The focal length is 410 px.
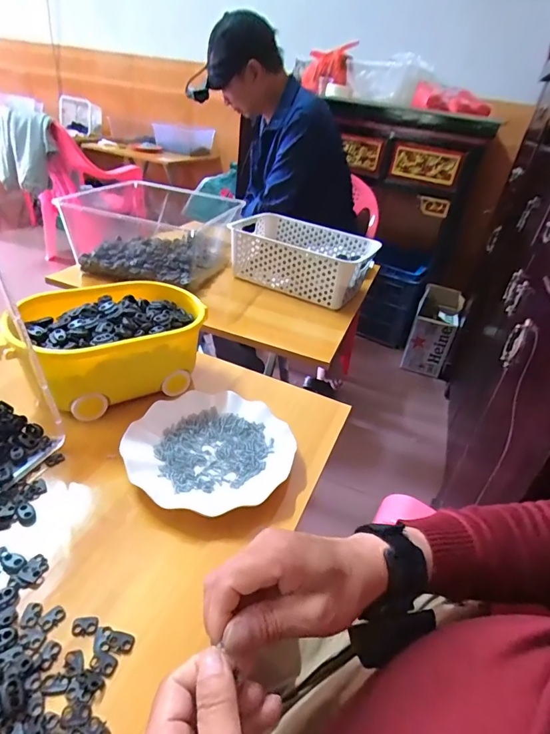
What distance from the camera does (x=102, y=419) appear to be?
1.677ft

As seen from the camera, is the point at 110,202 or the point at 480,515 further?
the point at 110,202

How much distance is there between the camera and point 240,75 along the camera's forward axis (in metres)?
1.113

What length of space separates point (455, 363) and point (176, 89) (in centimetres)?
215.9

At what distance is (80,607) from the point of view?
33.3 cm

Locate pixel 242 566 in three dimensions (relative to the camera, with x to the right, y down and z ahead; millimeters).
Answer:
(-21, 129, 268)

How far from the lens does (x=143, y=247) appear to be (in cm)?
90.0

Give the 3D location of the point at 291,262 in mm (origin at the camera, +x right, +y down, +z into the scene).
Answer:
(36, -219, 863)

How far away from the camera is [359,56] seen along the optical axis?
176.5 cm

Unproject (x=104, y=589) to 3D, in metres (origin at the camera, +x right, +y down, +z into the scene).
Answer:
(-0.144, 0.187, 0.348)

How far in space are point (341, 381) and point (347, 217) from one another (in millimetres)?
578

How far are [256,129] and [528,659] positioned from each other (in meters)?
1.386

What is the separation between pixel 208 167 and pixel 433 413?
1.807 m

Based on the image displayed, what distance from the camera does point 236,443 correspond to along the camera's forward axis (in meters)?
0.497

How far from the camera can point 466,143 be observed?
58.45 inches

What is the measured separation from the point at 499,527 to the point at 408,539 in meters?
0.091

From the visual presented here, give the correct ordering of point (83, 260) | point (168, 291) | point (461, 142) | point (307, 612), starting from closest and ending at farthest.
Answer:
point (307, 612), point (168, 291), point (83, 260), point (461, 142)

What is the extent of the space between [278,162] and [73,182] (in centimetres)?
107.4

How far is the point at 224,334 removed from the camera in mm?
759

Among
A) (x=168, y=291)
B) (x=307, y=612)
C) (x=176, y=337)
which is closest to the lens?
(x=307, y=612)

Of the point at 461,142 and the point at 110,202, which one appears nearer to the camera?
the point at 461,142

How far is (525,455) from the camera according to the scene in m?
0.685
